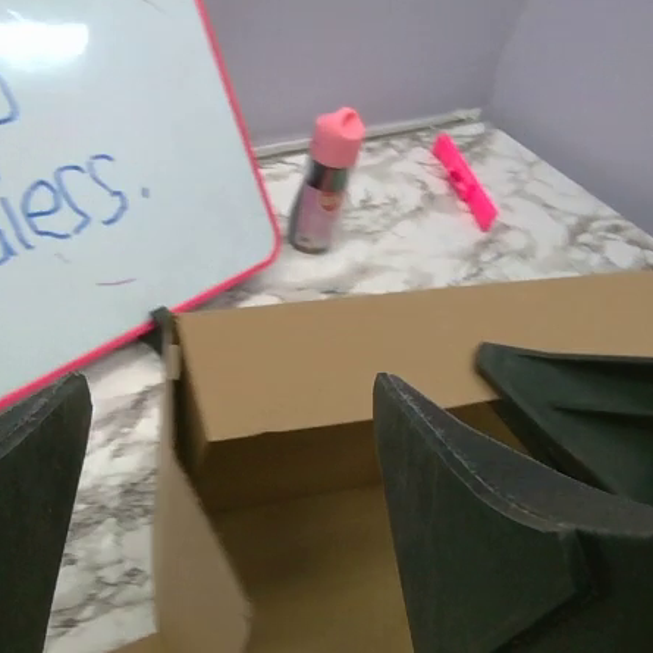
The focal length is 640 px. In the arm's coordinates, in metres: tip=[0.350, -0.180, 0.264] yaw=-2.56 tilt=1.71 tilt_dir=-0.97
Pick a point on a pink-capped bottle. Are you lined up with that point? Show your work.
Pink-capped bottle: pixel (338, 125)
Where the gripper would land if lowered vertically: below the image
Gap right in the image ≈ 0.094 m
Gap up in the image ≈ 0.376 m
Image right, in the arm's axes = (cos(yaw), sin(yaw)) = (cos(-2.56), sin(-2.56)) = (-0.836, -0.549)
Image up, in the arm's axes = (-sin(yaw), cos(yaw)) = (0.549, -0.836)
Move = gap right × image right + gap up × image up = 0.094 × (-0.836, -0.549) + 0.376 × (0.549, -0.836) = (0.128, -0.366) m
Goal = tip + move = (0.350, -0.180) + (0.128, -0.366) = (0.478, -0.546) m
Length of the move = √(0.128² + (-0.366)²) = 0.388 m
Lined up (within 0.02 m)? 0.388 ≥ 0.02, so no
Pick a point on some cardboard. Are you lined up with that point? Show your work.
Cardboard: pixel (278, 583)
Where the gripper would land if lowered vertically: below the image
Gap right in the image ≈ 0.063 m
Gap up in the image ≈ 0.069 m
Image right, in the arm's axes = (cos(yaw), sin(yaw)) = (cos(-2.56), sin(-2.56)) = (-0.836, -0.549)
Image up, in the arm's axes = (-sin(yaw), cos(yaw)) = (0.549, -0.836)
Move = gap right × image right + gap up × image up = 0.063 × (-0.836, -0.549) + 0.069 × (0.549, -0.836) = (-0.015, -0.092) m
Goal = tip + move = (0.350, -0.180) + (-0.015, -0.092) = (0.335, -0.272) m
Length of the move = √((-0.015)² + (-0.092)²) = 0.093 m
Lined up (within 0.02 m)? 0.093 ≥ 0.02, so no
